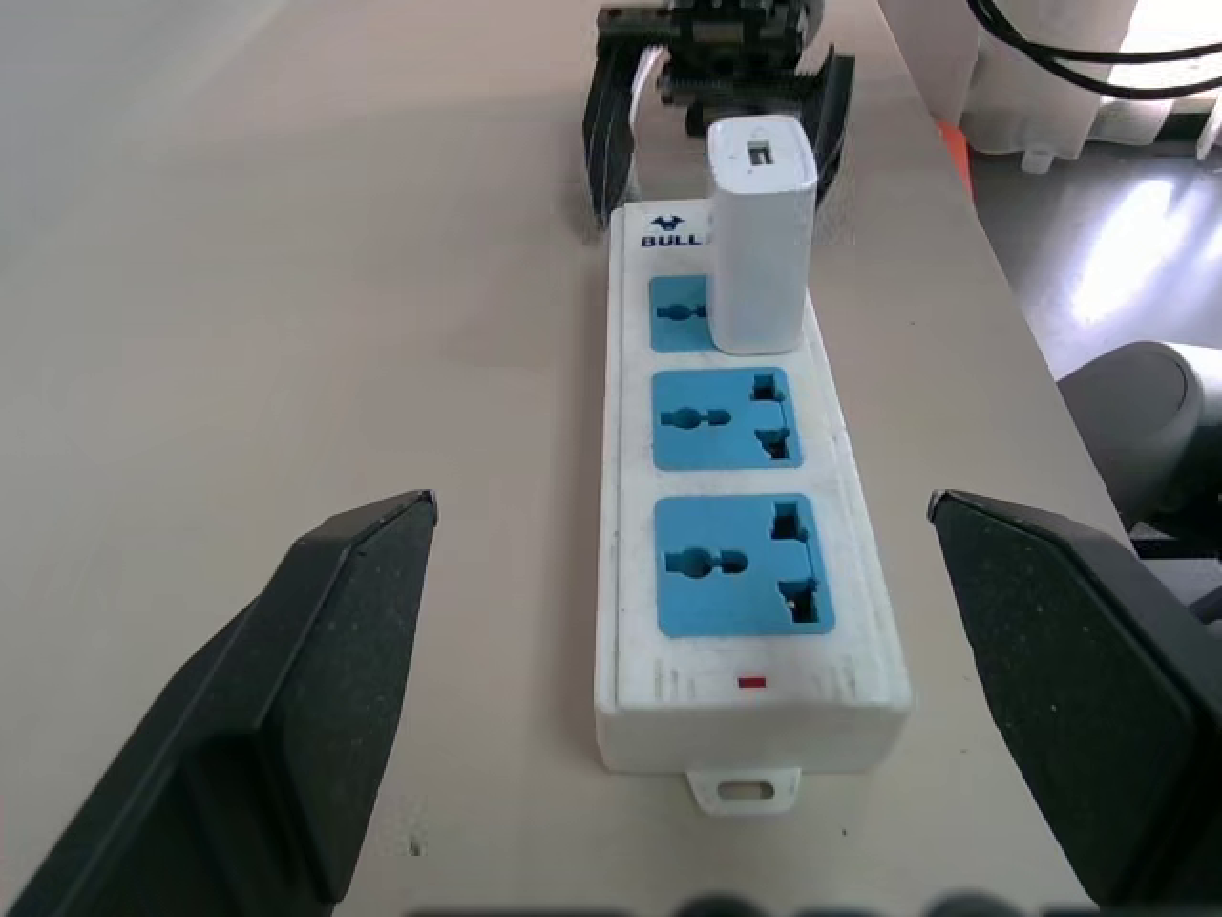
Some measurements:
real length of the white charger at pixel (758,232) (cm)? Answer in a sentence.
The real-world length of the white charger at pixel (758,232) comes to approximately 5.5 cm.
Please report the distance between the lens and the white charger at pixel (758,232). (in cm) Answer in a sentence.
In this image, the depth of the white charger at pixel (758,232) is roughly 16.2 cm.
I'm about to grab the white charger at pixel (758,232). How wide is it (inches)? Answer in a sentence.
A grasp on the white charger at pixel (758,232) requires a jaw opening of about 0.9 in.
